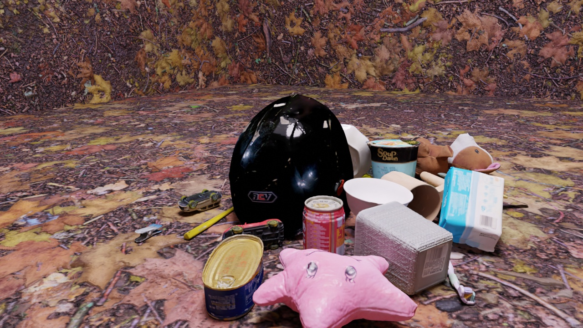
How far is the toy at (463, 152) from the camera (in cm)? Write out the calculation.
Edge pixels: (416, 166), (499, 164)
Actual size: about 20.1 cm
Size in pixels = sqrt((499 - 416)^2 + (166 - 164)^2) = 83 px
Focal length: about 420 px
Depth = focal length * actual size / size in pixels = 420 * 20.1 / 83 = 101.7 cm
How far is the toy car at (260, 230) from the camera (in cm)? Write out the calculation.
Edge pixels: (222, 234), (283, 234)
Actual size: about 10.2 cm
Size in pixels = 283 - 222 = 61 px
Depth = focal length * actual size / size in pixels = 420 * 10.2 / 61 = 70.2 cm
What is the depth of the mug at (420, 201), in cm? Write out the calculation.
Edge pixels: (381, 178), (443, 188)
Actual size: about 12.2 cm
Size in pixels = sqrt((443 - 381)^2 + (188 - 178)^2) = 63 px
Depth = focal length * actual size / size in pixels = 420 * 12.2 / 63 = 81.3 cm
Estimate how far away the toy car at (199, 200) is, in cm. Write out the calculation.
Edge pixels: (179, 208), (221, 194)
Actual size: about 9.1 cm
Size in pixels = sqrt((221 - 179)^2 + (208 - 194)^2) = 44 px
Depth = focal length * actual size / size in pixels = 420 * 9.1 / 44 = 86.9 cm
